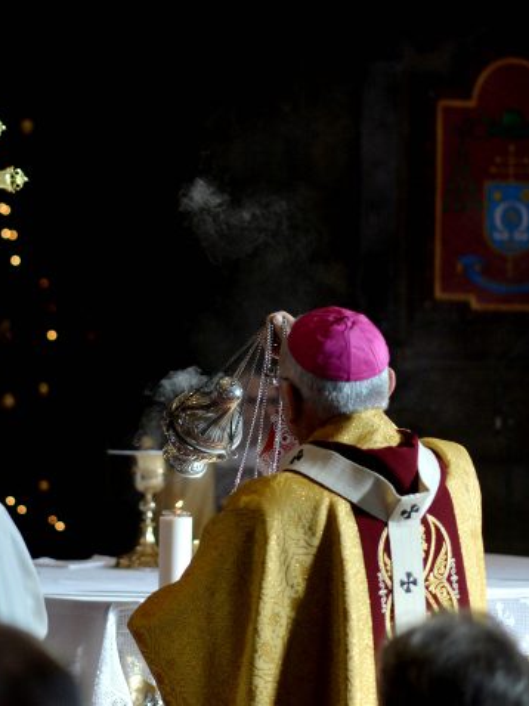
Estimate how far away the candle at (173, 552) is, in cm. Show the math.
Edge pixels: (175, 508), (175, 581)
Real size: about 18.3 cm
Size in pixels = 581 - 508 = 73 px
Focal length: about 2840 px
Depth = focal length * real size / size in pixels = 2840 * 18.3 / 73 = 711.9 cm
